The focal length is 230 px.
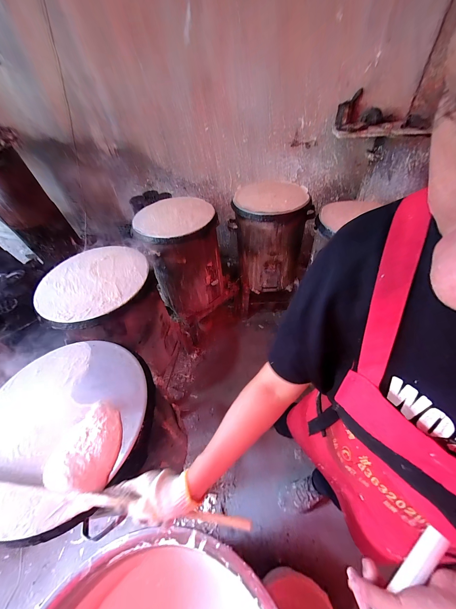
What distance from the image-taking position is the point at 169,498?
0.35 m

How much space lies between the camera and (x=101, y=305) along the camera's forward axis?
72.2 cm

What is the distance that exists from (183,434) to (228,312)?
3.483 feet

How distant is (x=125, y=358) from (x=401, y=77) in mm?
1955

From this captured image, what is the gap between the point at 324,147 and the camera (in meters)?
1.53

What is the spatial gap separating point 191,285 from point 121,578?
3.349 feet

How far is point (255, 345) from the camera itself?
162.2 cm

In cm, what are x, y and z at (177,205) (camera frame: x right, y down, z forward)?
(-25.5, -50.1, 114.9)

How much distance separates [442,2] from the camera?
108.8 cm

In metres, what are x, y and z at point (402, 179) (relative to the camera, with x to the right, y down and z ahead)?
(0.937, -0.676, 1.224)

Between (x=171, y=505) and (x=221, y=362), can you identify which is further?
(x=221, y=362)

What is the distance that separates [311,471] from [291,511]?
0.18 meters

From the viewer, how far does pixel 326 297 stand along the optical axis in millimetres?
233

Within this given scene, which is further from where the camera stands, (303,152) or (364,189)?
(303,152)

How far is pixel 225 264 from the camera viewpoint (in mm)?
2193

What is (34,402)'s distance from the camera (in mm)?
520

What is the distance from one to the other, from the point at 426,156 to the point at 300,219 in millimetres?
684

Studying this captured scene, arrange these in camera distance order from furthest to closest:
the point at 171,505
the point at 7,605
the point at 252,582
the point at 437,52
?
the point at 437,52 → the point at 7,605 → the point at 252,582 → the point at 171,505

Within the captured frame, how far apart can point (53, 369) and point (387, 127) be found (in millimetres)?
1722

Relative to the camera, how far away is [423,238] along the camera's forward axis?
0.18m

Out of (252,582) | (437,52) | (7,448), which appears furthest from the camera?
(437,52)

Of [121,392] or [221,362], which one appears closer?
[121,392]

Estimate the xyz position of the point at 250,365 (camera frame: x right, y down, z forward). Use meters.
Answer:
(0.151, 0.412, 1.547)
